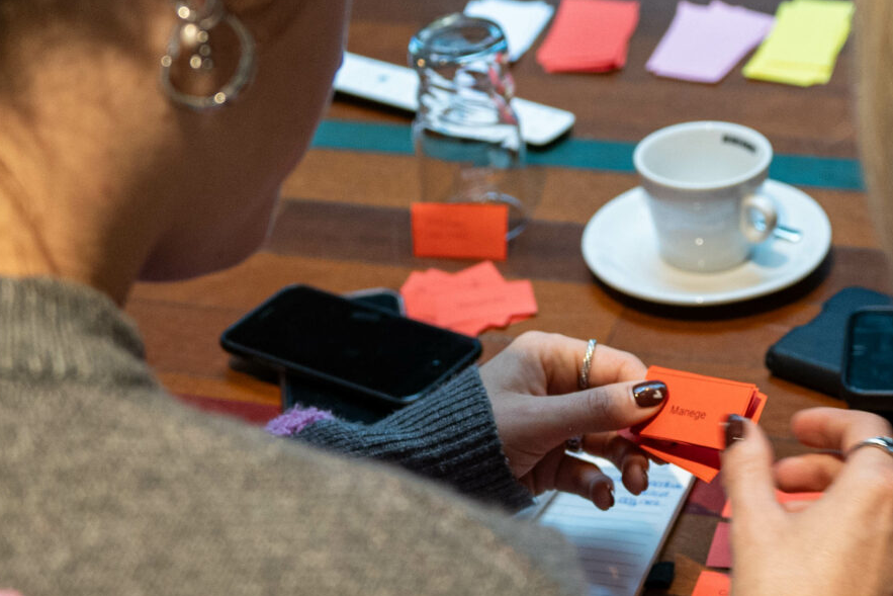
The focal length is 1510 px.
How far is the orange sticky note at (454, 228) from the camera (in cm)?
142.3
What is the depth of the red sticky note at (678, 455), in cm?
108.7
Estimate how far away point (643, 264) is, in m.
1.379
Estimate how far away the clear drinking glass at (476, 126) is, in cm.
152.6
